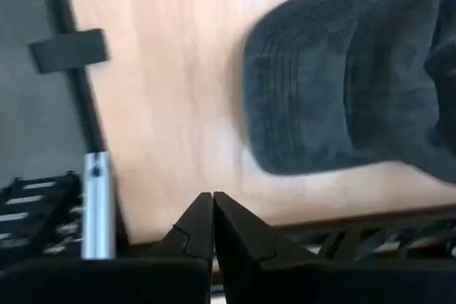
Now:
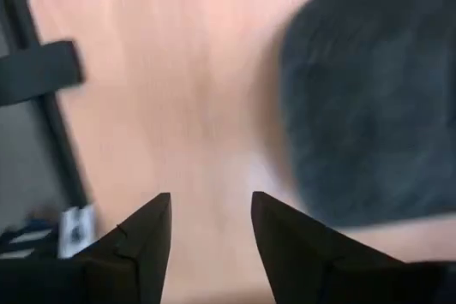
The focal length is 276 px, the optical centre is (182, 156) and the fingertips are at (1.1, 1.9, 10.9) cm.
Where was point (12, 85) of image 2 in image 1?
[54, 59]
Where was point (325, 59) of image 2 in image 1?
[271, 55]
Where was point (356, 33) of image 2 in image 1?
[293, 39]
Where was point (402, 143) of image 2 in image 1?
[315, 115]
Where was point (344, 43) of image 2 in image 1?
[284, 45]
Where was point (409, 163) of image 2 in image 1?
[319, 128]
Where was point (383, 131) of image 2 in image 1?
[303, 107]
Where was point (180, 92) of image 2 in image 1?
[176, 72]
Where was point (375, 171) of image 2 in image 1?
[298, 132]
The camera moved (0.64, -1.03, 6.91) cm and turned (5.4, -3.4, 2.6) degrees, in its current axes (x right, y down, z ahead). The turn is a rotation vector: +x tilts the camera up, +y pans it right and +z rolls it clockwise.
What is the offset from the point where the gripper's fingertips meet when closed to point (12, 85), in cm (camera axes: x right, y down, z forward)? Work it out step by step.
Same point in image 1: (54, 59)
Lens distortion: small
Corrected for the turn = (54, 59) rotated by (-5.4, 3.4, -2.6) degrees = (73, 95)
Shift in x = 73 - 12 = 61 px
Pixels from centre = 73 - 182 = -109 px
Depth = (focal length * move right - pixels from centre * move ahead) / shift = (276 * 0.64 - (-109) * 6.91) / 61 = (176.64 - (-753.19)) / 61 = 929.83 / 61 = 15.2 cm
Right of the camera ≈ -9.5 cm
Down from the camera ≈ -4.0 cm
From the fingertips = (right, down, depth) - fingertips = (-9.5, -4.0, 15.2) - (1.1, 1.9, 10.9) = (-10.6, -5.9, 4.3) cm
Between the fingers? no
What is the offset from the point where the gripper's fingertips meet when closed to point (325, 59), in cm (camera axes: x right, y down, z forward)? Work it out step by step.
Same point in image 1: (271, 55)
Lens distortion: small
Corrected for the turn = (271, 55) rotated by (-5.4, 3.4, -2.6) degrees = (282, 78)
Shift in x = 282 - 325 = -43 px
Pixels from centre = 282 - 182 = 100 px
Depth = (focal length * move right - pixels from centre * move ahead) / shift = (276 * 0.64 - 100 * 6.91) / (-43) = (176.64 - 691) / (-43) = -514.36 / (-43) = 12.0 cm
Right of the camera = (x - centre x) * depth / focal length = (325 - 182) * 12.0 / 276 = 6.2 cm
Down from the camera = (y - centre y) * depth / focal length = (59 - 156) * 12.0 / 276 = -4.2 cm
From the fingertips = (right, down, depth) - fingertips = (6.2, -4.2, 12.0) - (1.1, 1.9, 10.9) = (5.1, -6.1, 1.1) cm
Between the fingers? no
